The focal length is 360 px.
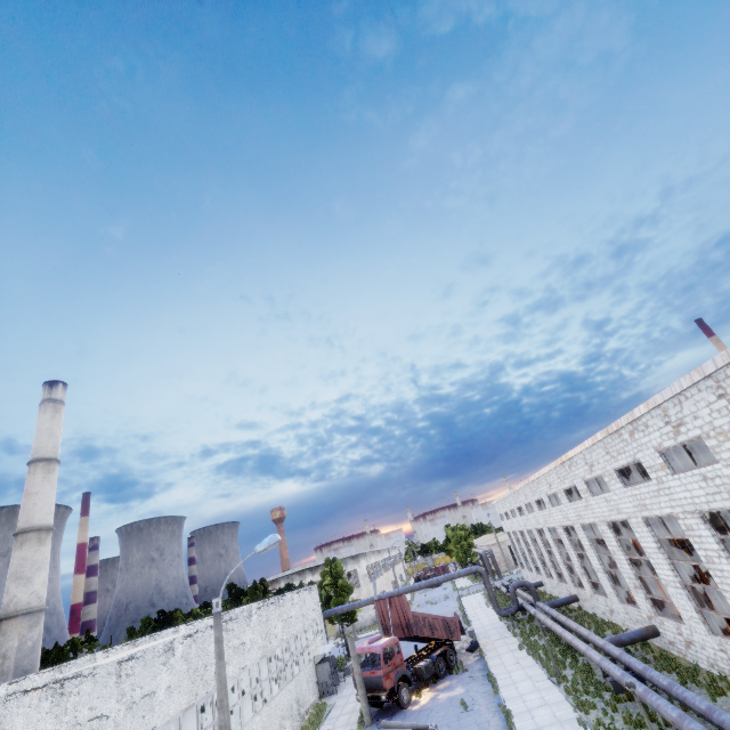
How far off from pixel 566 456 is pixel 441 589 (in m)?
60.3

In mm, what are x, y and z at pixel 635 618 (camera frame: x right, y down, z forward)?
(17082, 16003, 23016)

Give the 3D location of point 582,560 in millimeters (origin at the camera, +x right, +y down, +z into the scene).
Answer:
(17934, 16145, 30125)

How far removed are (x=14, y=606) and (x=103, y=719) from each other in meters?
24.1

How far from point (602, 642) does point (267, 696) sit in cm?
3018

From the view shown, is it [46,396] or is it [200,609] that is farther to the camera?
[200,609]

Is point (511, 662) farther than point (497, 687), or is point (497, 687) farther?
point (511, 662)

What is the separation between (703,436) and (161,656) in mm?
23700

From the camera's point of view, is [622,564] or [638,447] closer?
[638,447]

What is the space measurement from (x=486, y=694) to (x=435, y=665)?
5.15 m

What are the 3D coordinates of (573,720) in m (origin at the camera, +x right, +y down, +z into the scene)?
(9.57, 16.34, 16.78)

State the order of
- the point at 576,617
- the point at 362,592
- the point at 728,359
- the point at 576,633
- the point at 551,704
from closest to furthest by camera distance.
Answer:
1. the point at 728,359
2. the point at 551,704
3. the point at 576,633
4. the point at 576,617
5. the point at 362,592

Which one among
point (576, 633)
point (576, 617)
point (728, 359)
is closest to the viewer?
point (728, 359)

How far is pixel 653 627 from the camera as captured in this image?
20.9 m

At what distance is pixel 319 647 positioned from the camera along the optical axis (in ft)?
106

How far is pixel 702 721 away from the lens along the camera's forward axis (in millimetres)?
14211

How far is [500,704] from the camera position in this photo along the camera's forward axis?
2003 cm

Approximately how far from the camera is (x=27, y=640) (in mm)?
27812

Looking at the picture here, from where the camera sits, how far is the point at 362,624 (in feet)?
178

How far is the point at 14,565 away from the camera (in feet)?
97.4

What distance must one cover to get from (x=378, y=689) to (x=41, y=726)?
57.7 ft

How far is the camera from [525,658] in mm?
25484

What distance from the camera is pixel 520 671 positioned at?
77.7 feet
